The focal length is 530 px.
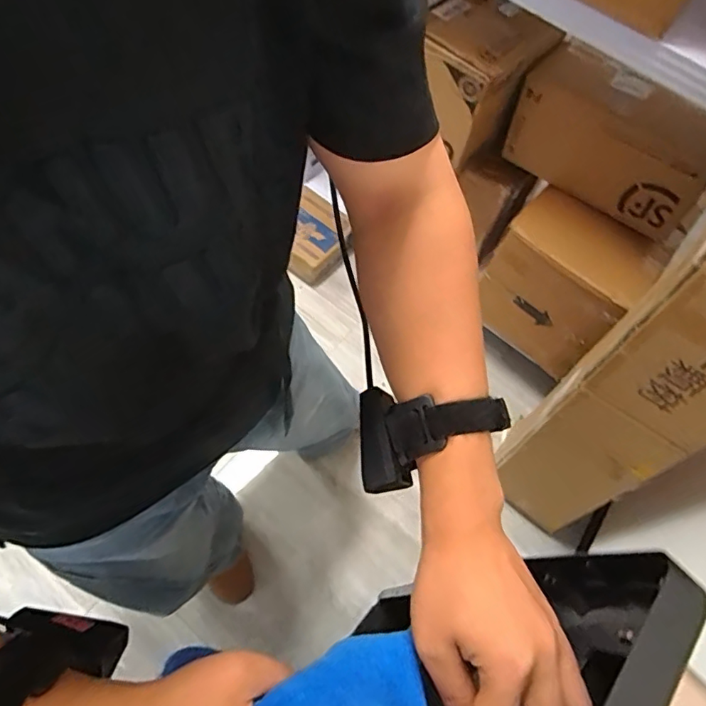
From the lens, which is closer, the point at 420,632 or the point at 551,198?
the point at 420,632

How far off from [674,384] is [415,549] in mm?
731

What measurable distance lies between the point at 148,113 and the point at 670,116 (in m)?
1.11

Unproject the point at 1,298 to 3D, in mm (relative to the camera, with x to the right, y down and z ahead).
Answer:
(-138, -22, 216)

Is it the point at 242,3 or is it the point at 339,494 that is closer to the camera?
the point at 242,3

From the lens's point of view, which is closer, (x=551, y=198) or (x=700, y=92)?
(x=700, y=92)

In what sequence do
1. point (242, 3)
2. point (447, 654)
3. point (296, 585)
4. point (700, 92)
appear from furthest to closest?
point (296, 585)
point (700, 92)
point (447, 654)
point (242, 3)

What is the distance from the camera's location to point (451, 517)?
0.32 metres

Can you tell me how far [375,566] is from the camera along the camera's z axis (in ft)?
4.03

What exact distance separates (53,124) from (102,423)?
183 mm

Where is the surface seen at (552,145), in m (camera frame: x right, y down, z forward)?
(0.437, -0.452, 1.106)

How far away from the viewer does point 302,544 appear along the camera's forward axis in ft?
3.96

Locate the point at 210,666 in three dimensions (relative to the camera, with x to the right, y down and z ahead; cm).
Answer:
(-8.0, 17.9, 32.1)

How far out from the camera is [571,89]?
3.428 feet

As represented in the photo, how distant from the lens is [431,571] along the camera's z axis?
311 mm

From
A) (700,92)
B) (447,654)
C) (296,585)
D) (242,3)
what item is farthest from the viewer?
(296,585)

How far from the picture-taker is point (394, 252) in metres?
0.34

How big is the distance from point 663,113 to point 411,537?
1.05 meters

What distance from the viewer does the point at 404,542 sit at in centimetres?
125.7

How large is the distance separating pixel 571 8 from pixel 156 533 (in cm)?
88.4

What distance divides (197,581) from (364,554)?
17.18 inches

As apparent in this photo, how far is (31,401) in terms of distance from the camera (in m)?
0.26

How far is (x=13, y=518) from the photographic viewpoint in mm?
431
